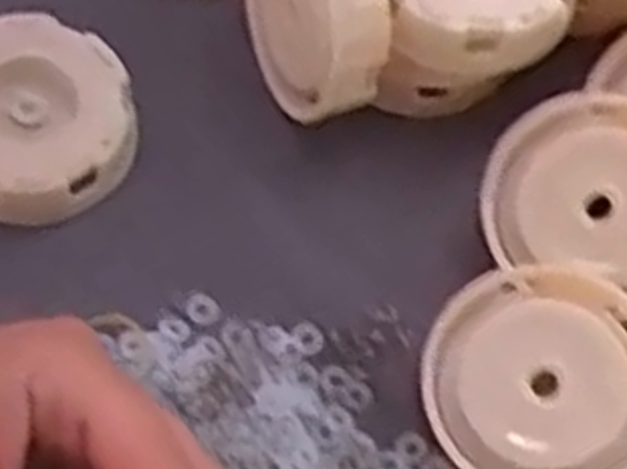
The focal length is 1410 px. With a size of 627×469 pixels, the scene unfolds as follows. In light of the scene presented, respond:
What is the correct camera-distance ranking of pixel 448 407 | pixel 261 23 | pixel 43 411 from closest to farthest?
pixel 43 411 → pixel 448 407 → pixel 261 23

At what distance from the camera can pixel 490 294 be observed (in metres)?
0.420

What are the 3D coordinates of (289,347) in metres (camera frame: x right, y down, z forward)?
(-0.007, 0.034, 0.427)

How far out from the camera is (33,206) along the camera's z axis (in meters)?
0.430

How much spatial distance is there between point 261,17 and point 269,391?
4.91 inches

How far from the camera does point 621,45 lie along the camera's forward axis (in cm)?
45.3

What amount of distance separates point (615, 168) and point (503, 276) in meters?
0.051

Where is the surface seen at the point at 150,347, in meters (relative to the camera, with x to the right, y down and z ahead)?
(-0.050, 0.034, 0.425)

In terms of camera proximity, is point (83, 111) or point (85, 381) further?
point (83, 111)

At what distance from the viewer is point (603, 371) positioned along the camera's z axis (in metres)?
0.412

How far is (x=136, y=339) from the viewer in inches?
16.80

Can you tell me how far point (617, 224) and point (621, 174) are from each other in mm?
15

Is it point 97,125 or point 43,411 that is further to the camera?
point 97,125

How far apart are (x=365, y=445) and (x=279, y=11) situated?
0.458 feet

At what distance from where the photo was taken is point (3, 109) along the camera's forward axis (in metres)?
0.444

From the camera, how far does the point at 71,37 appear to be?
1.474ft

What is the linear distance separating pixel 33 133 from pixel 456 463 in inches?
6.54

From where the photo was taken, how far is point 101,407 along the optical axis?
29.4 cm

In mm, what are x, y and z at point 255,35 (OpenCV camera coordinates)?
(-19, -66, 468)

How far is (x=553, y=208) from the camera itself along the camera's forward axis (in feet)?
1.428

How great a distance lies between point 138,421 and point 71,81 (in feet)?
0.595

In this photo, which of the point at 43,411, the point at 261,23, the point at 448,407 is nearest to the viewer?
the point at 43,411
